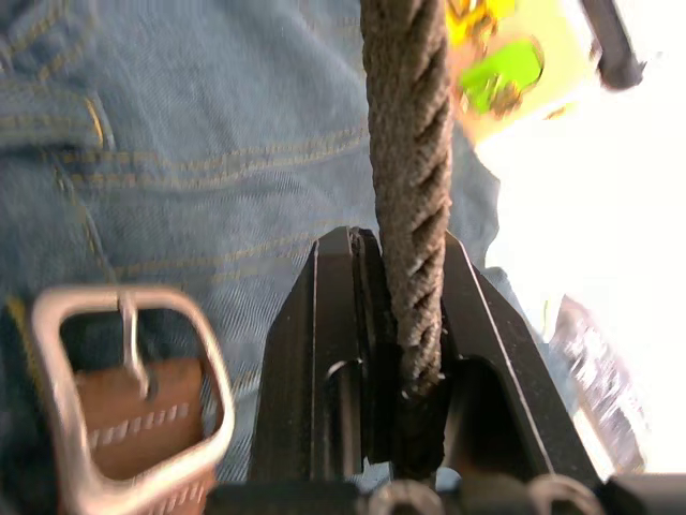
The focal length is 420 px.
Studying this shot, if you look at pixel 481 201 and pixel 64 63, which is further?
pixel 481 201

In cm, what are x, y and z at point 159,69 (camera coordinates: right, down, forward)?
(-6.9, -7.0, 15.8)

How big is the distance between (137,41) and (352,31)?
195mm

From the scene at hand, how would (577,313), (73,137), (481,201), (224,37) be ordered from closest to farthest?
(73,137)
(224,37)
(481,201)
(577,313)

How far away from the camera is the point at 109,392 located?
0.297 feet

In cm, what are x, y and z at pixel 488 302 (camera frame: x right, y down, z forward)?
(2.3, 0.7, 6.7)

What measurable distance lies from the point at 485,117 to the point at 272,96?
299 millimetres

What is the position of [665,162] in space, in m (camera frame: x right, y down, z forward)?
(0.365, -0.105, 0.473)

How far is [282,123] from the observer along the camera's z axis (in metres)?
0.20

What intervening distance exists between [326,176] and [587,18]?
35.6 cm

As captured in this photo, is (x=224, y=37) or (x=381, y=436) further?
(x=224, y=37)

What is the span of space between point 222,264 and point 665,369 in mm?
577

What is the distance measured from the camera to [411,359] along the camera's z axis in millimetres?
58

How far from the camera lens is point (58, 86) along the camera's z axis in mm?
121

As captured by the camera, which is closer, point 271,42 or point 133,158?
point 133,158

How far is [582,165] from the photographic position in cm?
51.5

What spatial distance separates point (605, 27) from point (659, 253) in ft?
0.86

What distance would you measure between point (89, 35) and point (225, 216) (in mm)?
71

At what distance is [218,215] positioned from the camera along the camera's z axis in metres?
0.15

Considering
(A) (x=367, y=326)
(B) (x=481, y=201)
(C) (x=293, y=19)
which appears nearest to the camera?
(A) (x=367, y=326)

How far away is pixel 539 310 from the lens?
452 mm

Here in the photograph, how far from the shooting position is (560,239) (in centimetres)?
54.0

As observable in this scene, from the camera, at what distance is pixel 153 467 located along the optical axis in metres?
0.09
